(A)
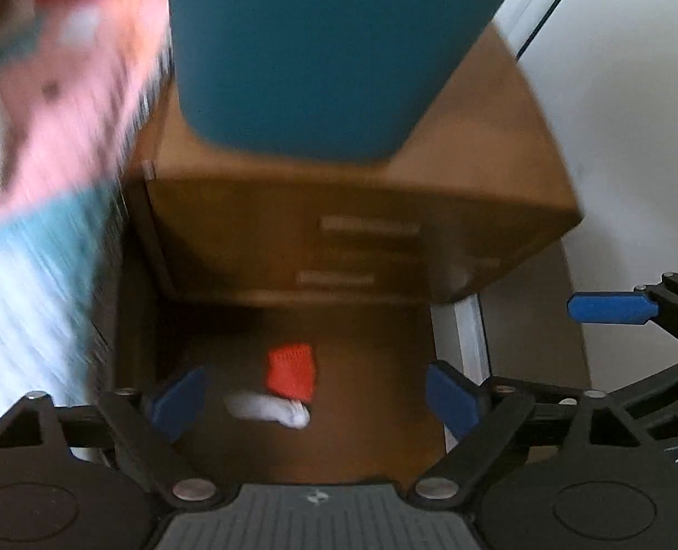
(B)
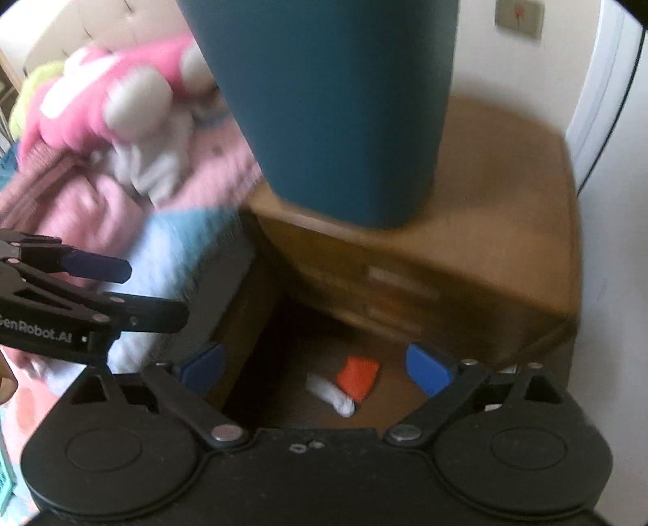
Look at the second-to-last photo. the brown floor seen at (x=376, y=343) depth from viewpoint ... 77.4 centimetres
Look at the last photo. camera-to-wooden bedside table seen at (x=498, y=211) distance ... 30.1 centimetres
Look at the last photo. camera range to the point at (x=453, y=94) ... 43.3 centimetres
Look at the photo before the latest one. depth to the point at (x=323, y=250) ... 45.8 centimetres
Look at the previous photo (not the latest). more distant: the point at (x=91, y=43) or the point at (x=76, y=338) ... The point at (x=91, y=43)
